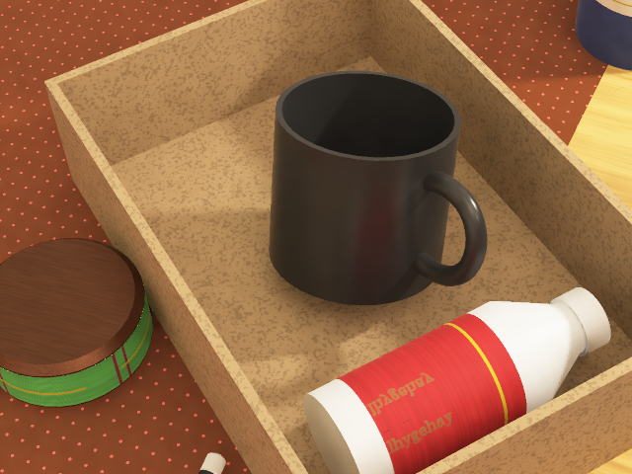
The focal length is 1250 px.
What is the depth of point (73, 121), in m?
0.629
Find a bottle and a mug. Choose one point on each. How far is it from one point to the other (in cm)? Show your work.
Bottle: at (452, 384), depth ≈ 54.0 cm
Mug: at (367, 202), depth ≈ 57.2 cm
Offset across the image ≈ 8.7 cm
Depth offset = 57.2 - 54.0 = 3.2 cm
Total distance = √(offset across the image² + depth offset²) = √(8.7² + 3.2²) = 9.3 cm
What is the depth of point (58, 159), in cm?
71.8
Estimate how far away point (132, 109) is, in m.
0.688
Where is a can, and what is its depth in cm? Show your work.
Position in the image: (70, 322)
Edge pixels: (76, 238), (76, 405)
Size in the image = 405 - 238 = 167 px
Real size ≈ 8.6 cm
Distance from the camera = focal length × real size / size in the image = 1250 × 8.6 / 167 = 64.4 cm
